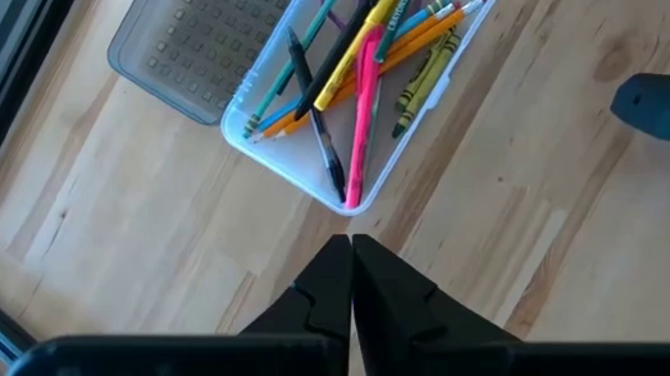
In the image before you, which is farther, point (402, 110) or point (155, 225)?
point (155, 225)

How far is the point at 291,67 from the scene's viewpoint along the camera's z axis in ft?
1.083

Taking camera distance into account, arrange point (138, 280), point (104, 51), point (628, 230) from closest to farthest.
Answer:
point (628, 230)
point (138, 280)
point (104, 51)

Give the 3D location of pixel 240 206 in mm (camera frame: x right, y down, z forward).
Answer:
(-81, 16, 350)

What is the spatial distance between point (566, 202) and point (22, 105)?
0.509m

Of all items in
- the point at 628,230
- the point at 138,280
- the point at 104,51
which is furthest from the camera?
the point at 104,51

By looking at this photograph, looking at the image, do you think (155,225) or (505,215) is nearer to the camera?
(505,215)

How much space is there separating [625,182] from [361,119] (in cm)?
18.7

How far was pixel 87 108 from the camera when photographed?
0.393 m

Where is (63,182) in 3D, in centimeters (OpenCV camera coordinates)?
(-26.5, -0.6, 39.1)

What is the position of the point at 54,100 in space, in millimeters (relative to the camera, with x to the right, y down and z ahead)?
(-283, -89, 403)

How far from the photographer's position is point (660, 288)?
0.281 meters

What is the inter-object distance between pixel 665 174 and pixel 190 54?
383mm

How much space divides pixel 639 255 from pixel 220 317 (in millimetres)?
313

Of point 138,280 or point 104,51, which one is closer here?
point 138,280

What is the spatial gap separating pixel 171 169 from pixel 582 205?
330 mm

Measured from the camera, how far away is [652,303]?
11.06 inches

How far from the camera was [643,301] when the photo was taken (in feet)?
0.926

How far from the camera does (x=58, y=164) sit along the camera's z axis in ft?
1.294

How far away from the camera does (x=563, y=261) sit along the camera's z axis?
0.966ft

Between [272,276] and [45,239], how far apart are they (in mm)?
237

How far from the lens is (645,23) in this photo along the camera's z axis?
0.977 ft

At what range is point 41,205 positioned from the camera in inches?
15.53
